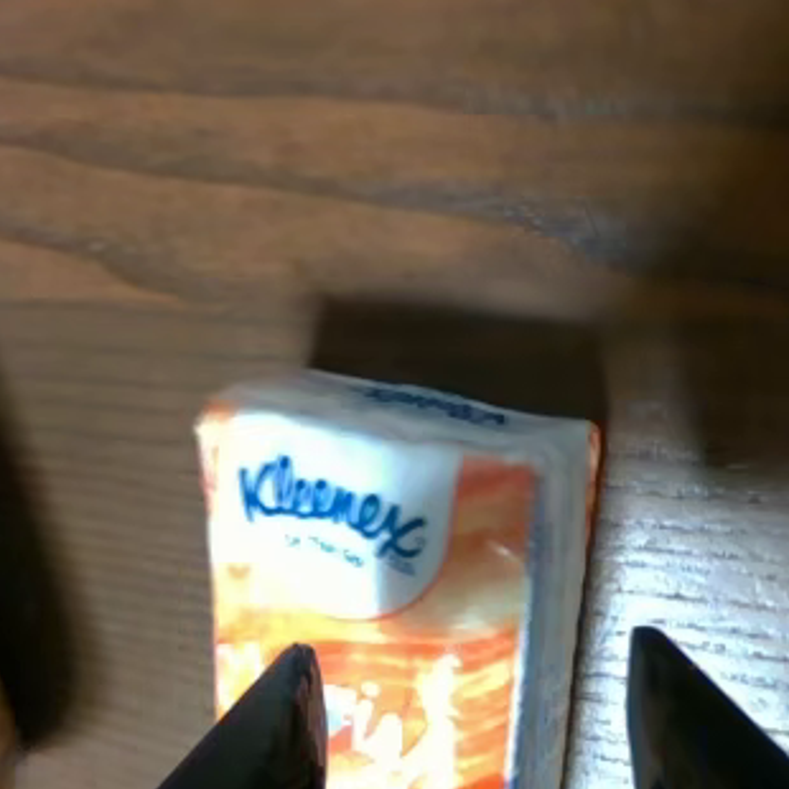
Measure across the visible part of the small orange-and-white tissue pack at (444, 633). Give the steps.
True size ≈ 5.3 cm
Edge pixels: (214, 607), (573, 648)
Apparent size = √((573 − 214)² + (648 − 607)²) = 361 px
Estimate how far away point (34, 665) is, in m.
0.186
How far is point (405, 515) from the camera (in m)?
0.104
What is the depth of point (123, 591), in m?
0.168
